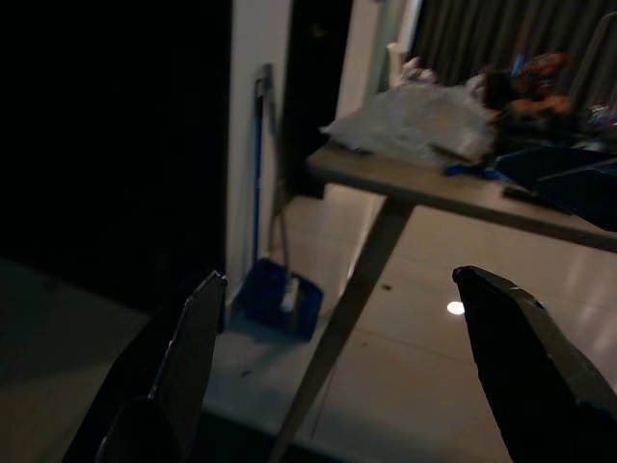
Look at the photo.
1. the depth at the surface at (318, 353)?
29.7 inches.
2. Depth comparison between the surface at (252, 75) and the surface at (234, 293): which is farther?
The surface at (234, 293) is the farther one.
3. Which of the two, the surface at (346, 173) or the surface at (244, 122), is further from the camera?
That's the surface at (244, 122).
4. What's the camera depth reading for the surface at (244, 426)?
Maybe 36.6 inches.
